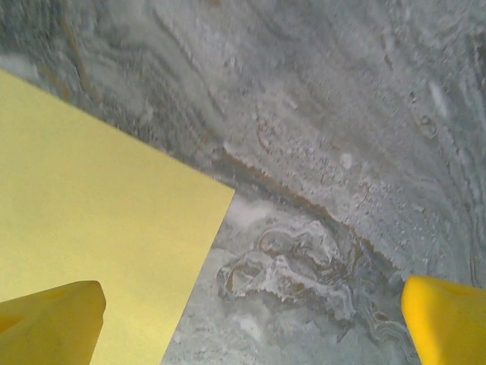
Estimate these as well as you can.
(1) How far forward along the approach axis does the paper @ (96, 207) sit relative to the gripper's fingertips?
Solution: approximately 4.0 cm
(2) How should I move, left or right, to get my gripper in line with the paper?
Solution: left
